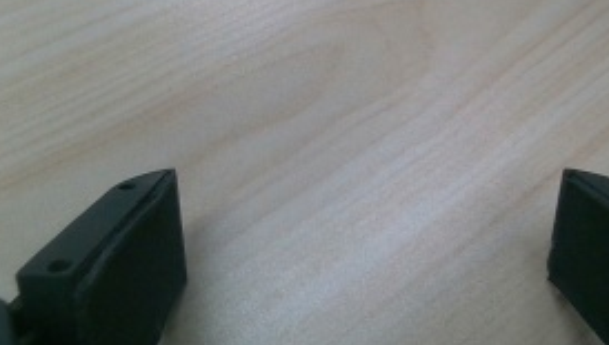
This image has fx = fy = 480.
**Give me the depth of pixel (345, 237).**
The depth is 11.1 centimeters.

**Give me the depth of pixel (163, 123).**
The depth is 12.6 centimeters.

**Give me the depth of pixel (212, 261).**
The depth is 10.9 centimeters.

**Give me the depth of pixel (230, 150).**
The depth is 12.2 centimeters.

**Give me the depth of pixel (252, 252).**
The depth is 11.0 centimeters.

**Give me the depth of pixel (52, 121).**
The depth is 12.8 centimeters.

